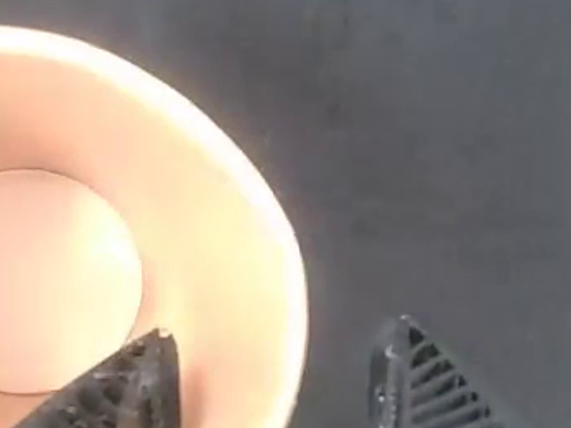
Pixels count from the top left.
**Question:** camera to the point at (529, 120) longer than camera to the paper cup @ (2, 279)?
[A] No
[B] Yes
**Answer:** B

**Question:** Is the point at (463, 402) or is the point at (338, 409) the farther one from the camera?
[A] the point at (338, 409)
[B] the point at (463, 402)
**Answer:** A

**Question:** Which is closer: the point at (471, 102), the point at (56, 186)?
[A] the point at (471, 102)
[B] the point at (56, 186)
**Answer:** B

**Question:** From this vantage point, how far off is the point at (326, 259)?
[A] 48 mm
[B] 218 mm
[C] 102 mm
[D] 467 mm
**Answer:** B

